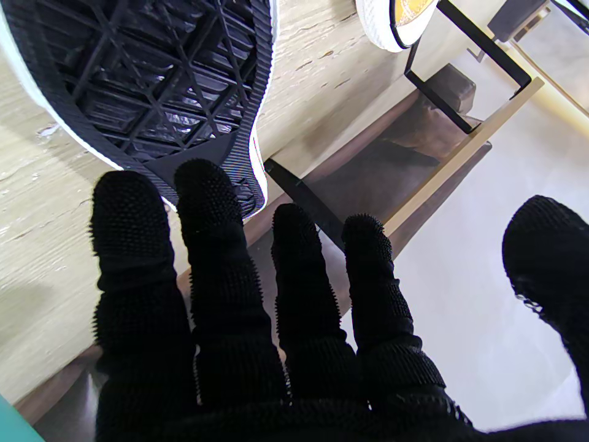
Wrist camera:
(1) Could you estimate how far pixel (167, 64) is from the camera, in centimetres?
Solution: 11.6 centimetres
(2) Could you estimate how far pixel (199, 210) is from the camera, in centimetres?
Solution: 8.7 centimetres
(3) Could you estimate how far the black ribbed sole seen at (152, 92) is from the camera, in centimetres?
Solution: 12.2 centimetres
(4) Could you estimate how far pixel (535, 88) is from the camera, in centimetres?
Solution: 34.7 centimetres
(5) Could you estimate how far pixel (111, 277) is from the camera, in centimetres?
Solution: 7.7 centimetres
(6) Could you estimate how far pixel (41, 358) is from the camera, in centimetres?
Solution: 36.8 centimetres
